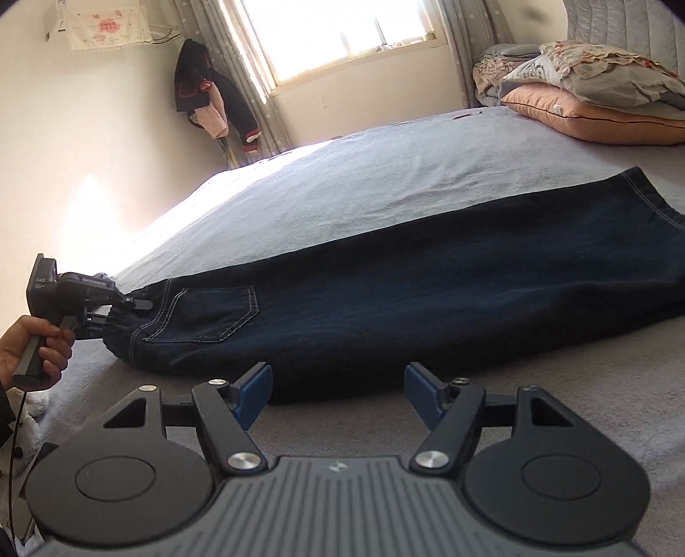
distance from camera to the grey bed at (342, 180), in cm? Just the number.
72.5
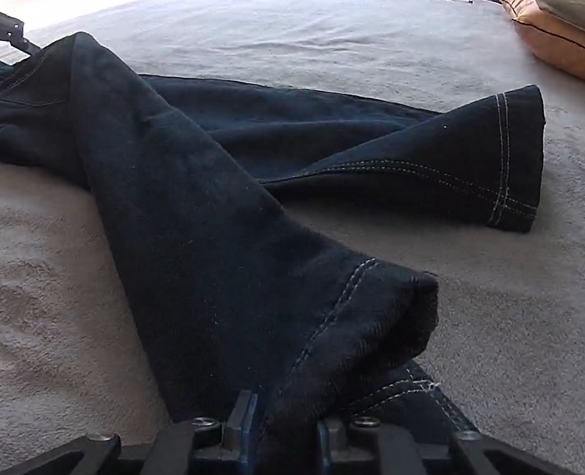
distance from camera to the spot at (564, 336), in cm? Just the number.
22.6
